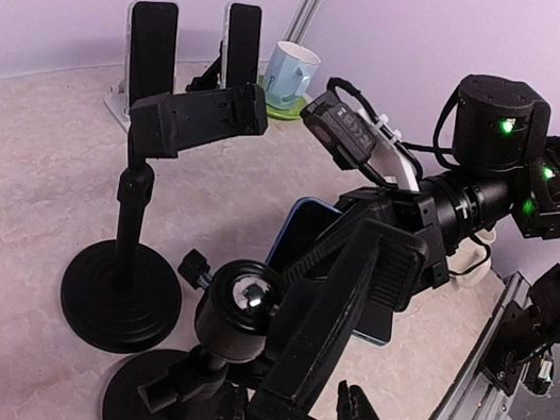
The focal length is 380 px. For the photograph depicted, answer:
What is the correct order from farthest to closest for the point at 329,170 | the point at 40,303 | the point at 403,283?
the point at 329,170
the point at 40,303
the point at 403,283

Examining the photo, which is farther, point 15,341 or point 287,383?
point 15,341

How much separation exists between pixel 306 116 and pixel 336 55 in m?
0.645

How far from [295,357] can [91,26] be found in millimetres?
649

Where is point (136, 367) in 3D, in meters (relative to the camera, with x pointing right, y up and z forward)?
(-0.115, -0.125, 0.267)

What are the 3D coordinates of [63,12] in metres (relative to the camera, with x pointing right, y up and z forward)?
(-0.347, 0.316, 0.473)

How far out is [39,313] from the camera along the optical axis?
27.0 cm

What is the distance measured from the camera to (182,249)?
1.255 ft

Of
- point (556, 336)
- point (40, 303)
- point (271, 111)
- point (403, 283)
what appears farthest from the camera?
point (271, 111)

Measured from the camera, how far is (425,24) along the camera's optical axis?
0.647 meters

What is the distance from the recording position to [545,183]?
246 mm

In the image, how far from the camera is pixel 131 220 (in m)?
0.240

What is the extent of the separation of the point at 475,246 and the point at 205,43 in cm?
63.7

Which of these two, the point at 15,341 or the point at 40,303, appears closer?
the point at 15,341

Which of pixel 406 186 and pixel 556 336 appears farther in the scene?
pixel 556 336

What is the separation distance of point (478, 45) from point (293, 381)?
2.348 ft

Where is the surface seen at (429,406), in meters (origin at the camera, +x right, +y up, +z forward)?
(0.165, -0.217, 0.353)

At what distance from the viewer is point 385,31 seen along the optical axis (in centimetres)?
71.1

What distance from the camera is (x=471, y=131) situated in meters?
0.242

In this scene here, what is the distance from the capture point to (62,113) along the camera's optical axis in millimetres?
450

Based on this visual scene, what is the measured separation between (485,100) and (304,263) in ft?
0.548

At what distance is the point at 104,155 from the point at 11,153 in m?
0.122

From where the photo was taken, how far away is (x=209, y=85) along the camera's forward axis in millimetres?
621
